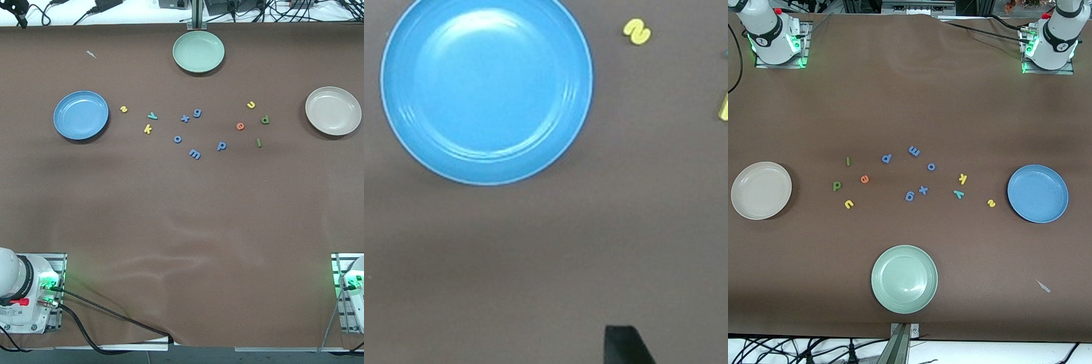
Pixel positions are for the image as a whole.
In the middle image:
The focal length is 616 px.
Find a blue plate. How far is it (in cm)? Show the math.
Position in the image: (486, 79)
Edge pixels: (380, 80), (592, 80)
Span in pixels = 592 - 380 = 212 px
Real span: about 19.7 cm
Distance from the camera = focal length * real span / span in pixels = 616 * 19.7 / 212 = 57.2 cm
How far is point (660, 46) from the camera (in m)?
0.593
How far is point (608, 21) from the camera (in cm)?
58.9
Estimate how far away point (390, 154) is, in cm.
60.0
